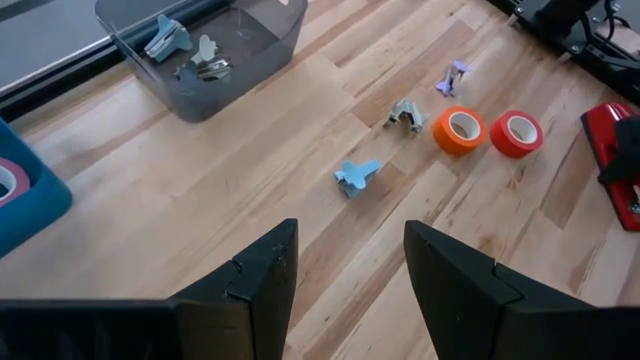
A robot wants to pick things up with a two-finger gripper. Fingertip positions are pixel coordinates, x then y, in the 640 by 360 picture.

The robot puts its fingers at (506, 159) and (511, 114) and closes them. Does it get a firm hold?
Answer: Yes

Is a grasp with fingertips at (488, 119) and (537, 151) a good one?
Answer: Yes

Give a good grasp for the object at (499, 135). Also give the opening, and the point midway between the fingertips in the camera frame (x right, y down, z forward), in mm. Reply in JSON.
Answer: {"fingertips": [[491, 114], [533, 160]], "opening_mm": 84, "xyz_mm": [266, -64, 451]}

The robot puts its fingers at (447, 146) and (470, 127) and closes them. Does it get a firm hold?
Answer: No

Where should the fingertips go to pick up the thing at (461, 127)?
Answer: [[433, 113], [479, 155]]

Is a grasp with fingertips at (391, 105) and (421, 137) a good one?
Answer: Yes

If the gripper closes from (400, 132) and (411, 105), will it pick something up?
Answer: Yes

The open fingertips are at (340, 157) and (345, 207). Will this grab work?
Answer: Yes

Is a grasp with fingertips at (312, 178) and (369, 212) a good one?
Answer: No

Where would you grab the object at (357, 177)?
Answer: [[336, 161], [373, 189]]

